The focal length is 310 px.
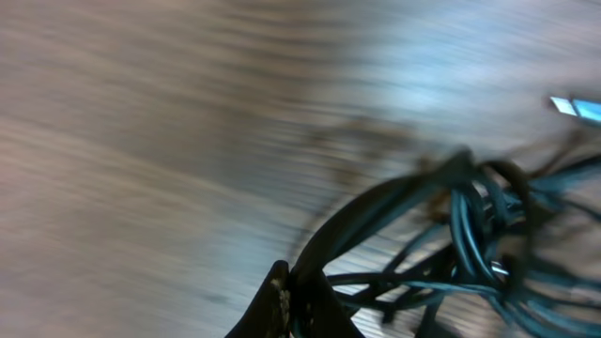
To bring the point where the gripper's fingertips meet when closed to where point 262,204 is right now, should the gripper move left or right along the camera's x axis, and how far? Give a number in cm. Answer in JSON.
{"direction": "left", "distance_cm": 2.0}

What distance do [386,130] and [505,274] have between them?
9.9cm

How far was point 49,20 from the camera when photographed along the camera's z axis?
0.473 ft

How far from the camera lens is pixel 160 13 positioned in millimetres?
139

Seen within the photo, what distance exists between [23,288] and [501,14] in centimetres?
31.2

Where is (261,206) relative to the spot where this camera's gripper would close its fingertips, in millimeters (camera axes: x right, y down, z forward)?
(-20, -14, 69)

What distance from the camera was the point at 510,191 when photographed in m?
0.146

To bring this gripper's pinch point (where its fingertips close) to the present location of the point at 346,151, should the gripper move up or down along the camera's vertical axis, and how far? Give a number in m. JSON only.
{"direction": "up", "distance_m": 0.043}

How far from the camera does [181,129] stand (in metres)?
0.155

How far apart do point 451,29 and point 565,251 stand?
128 millimetres

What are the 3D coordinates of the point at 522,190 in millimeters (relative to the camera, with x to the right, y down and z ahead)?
(106, 10, 144)

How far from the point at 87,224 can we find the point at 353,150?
0.524 ft

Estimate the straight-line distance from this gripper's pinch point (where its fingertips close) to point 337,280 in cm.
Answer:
8.2

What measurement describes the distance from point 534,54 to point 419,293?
13.0 cm

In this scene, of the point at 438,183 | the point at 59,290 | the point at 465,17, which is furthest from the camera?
the point at 59,290

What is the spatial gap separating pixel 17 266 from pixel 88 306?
0.166ft

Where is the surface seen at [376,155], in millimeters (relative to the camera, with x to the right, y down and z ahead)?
(37, -7, 150)

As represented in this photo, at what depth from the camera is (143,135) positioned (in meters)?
0.158

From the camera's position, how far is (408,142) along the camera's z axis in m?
0.147

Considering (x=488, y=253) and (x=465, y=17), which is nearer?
(x=465, y=17)

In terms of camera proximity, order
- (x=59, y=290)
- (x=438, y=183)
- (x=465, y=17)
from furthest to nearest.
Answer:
1. (x=59, y=290)
2. (x=438, y=183)
3. (x=465, y=17)

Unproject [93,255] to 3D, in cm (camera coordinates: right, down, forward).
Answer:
(-12.7, 5.3, 18.5)

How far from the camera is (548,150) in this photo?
142mm

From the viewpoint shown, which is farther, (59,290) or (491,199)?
(59,290)

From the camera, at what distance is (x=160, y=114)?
0.503ft

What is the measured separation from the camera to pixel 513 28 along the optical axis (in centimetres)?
12.8

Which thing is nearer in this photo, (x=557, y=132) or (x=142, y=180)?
(x=557, y=132)
